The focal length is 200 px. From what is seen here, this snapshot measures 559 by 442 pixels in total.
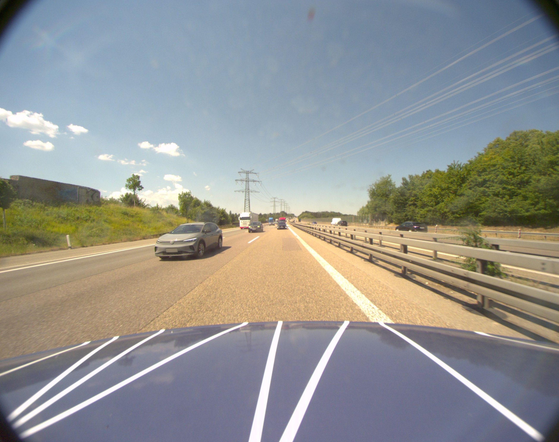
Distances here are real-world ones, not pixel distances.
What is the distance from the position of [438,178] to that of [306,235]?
36647 millimetres

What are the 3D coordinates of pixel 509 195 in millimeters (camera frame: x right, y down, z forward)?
(30950, -3720, 26495)

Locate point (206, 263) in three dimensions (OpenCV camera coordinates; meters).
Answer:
(-3.09, 1.69, 8.16)

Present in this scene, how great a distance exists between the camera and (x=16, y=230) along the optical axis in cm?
1488

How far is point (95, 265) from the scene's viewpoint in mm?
8572

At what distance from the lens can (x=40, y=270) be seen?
791 cm

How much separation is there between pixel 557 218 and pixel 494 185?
763cm

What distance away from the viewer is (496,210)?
26895 millimetres

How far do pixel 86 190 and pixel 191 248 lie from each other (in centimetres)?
2735

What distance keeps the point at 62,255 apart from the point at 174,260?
361 inches

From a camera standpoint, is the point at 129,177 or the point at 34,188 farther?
the point at 129,177

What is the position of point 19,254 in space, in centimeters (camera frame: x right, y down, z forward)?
(-1615, 193, 1216)

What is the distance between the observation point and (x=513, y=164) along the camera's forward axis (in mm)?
26567

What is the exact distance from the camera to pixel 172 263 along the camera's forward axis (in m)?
8.42

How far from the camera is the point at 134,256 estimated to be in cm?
1050

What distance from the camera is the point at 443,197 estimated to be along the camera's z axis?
35164mm

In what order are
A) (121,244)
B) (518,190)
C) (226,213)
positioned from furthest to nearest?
(226,213)
(518,190)
(121,244)

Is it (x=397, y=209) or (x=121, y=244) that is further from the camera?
(x=397, y=209)

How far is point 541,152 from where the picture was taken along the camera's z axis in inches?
991

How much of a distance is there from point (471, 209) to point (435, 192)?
6382 mm

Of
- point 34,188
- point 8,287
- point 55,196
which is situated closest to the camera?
point 8,287

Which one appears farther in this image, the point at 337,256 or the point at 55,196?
the point at 55,196

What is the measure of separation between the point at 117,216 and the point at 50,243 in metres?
10.6
